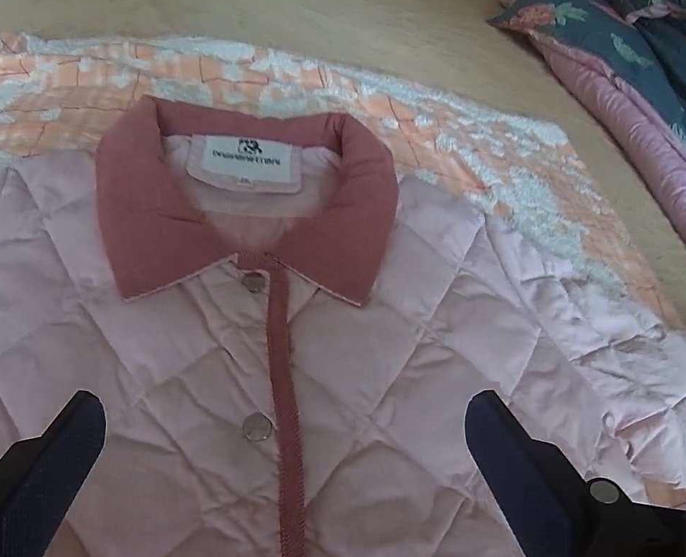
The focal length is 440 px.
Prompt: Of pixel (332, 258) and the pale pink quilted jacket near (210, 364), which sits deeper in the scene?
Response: Pixel (332, 258).

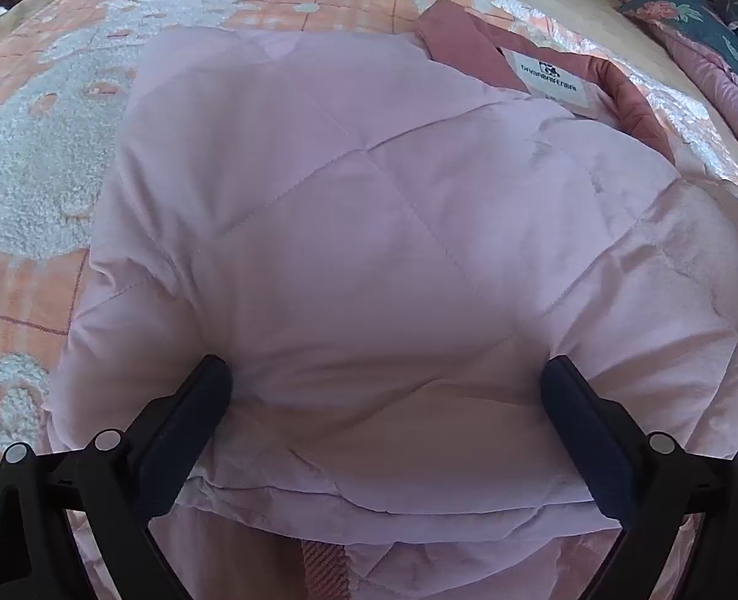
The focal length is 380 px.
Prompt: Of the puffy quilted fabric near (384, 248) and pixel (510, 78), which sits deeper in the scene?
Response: Pixel (510, 78).

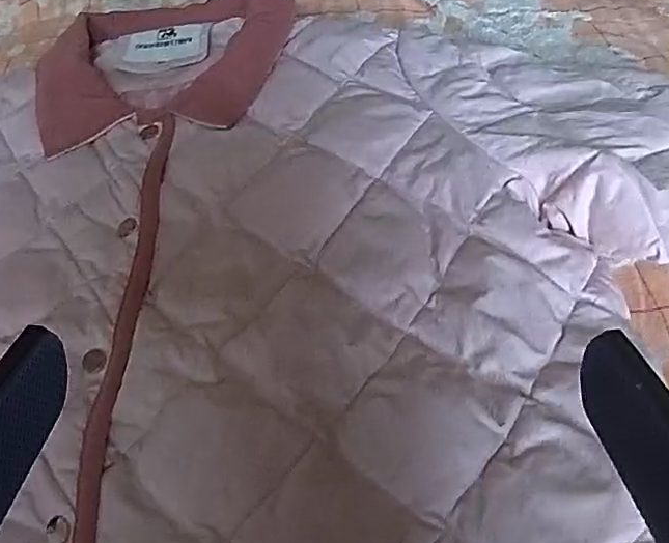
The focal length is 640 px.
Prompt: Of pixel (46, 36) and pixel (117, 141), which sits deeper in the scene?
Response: Pixel (46, 36).

